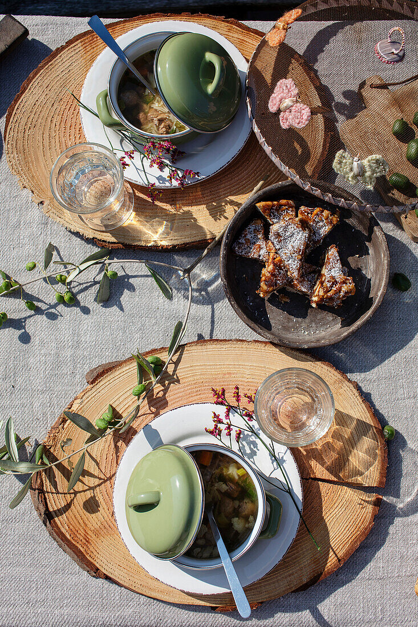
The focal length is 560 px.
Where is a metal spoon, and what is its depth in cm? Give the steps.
Location: (228, 568)
Edge pixels: (207, 505), (247, 617)
Size in the image = √((247 − 207)² + (617 − 505)²) = 119 px
Physical size ≈ 12.2 cm
Distance = focal length × physical size / size in the image = 560 × 12.2 / 119 = 57.4 cm
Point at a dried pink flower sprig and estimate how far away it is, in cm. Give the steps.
Location: (248, 430)
Edge pixels: (213, 388), (320, 550)
Size in the image = √((320 − 213)² + (550 − 388)²) = 194 px
Physical size ≈ 22.1 cm
Distance = focal length × physical size / size in the image = 560 × 22.1 / 194 = 63.8 cm
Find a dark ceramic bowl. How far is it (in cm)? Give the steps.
Location: (298, 308)
Edge pixels: (224, 286), (388, 267)
Size in the image = √((388 − 224)² + (286 − 267)²) = 165 px
Physical size ≈ 20.1 cm
Distance = focal length × physical size / size in the image = 560 × 20.1 / 165 = 68.2 cm
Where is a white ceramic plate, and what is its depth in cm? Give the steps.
Location: (260, 459)
Edge pixels: (150, 423), (266, 574)
Size in the image = √((266 − 150)² + (574 − 423)²) = 190 px
Physical size ≈ 21.3 cm
Distance = focal length × physical size / size in the image = 560 × 21.3 / 190 = 62.8 cm
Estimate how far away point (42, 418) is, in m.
0.718
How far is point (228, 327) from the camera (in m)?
0.709
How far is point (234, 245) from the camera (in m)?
0.664
